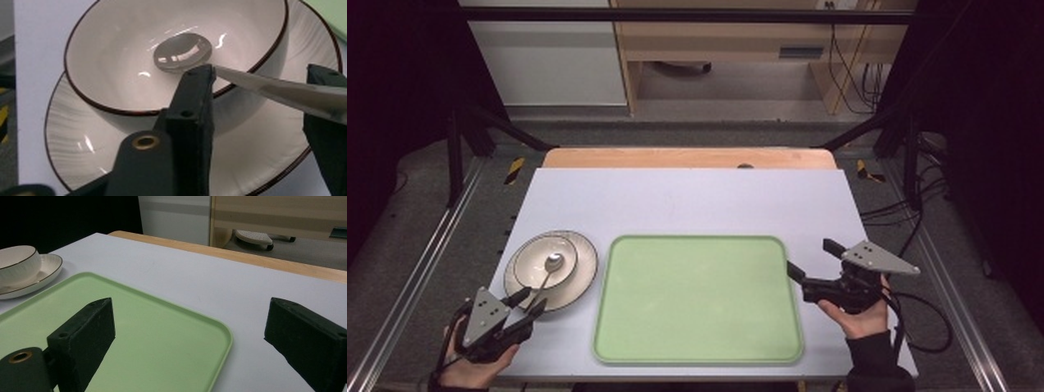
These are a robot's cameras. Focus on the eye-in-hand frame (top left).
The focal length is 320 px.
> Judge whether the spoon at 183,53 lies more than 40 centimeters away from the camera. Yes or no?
no
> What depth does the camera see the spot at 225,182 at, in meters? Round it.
Depth: 0.17 meters.
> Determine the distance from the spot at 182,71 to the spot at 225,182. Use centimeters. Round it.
They're about 7 centimeters apart.
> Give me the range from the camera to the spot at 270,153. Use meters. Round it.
I'd say 0.17 meters.
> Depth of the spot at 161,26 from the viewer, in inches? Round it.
Looks like 8 inches.
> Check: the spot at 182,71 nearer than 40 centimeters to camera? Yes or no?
yes
